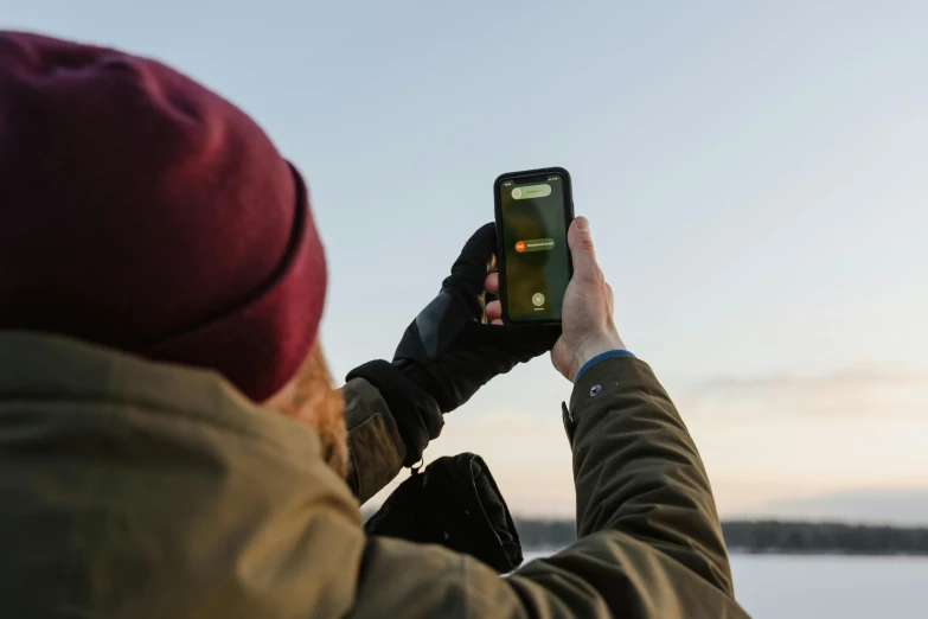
> Give me the range from the camera to the smartphone. I need it in metres.
1.186 meters
> I want to know how far the black glove at 450,351 is from the camera. I need it in metres.
1.206 meters
> dist the black glove at 450,351 to the smartphone at 533,243 in metres?
0.128 meters
> What's the grasp width for the smartphone in metres?
0.065 meters
> I need the width of the black glove at 450,351. I need it in metres.
0.090 meters
> How long is the smartphone from one end to the other in metres?
0.142 meters
